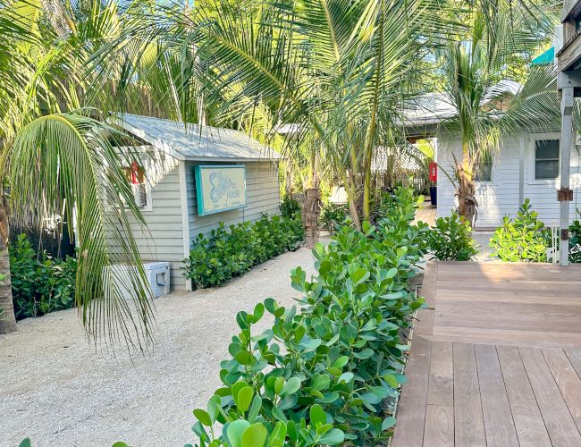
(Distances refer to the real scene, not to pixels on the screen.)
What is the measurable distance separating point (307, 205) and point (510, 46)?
5.08 meters

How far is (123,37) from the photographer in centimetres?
398

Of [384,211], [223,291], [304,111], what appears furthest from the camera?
[223,291]

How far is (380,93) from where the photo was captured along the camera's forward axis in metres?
4.07

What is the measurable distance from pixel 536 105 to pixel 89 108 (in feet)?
21.9

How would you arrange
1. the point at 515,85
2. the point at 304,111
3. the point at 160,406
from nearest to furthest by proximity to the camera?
the point at 160,406 < the point at 304,111 < the point at 515,85

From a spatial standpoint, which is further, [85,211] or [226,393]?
[85,211]

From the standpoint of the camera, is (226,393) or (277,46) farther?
(277,46)

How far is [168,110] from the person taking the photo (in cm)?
970

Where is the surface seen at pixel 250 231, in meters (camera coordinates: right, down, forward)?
(-0.73, 0.16, 9.30)

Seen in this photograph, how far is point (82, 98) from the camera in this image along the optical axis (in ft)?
18.1

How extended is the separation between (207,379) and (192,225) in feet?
13.0

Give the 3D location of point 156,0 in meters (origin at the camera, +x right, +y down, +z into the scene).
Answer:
(-1.30, -2.16, 4.90)

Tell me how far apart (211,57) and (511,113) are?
5.44 meters

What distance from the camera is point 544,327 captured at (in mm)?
3621

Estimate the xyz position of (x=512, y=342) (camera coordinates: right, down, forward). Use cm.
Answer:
(147, 79, 334)

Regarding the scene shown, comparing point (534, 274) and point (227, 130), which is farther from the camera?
point (227, 130)

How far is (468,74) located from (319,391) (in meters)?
6.65

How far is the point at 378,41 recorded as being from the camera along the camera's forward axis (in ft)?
11.4

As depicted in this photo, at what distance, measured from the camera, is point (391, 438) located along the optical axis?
227 centimetres

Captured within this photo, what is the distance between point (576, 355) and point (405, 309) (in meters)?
1.21

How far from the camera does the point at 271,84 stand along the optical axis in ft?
14.6

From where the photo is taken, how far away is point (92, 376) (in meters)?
4.41
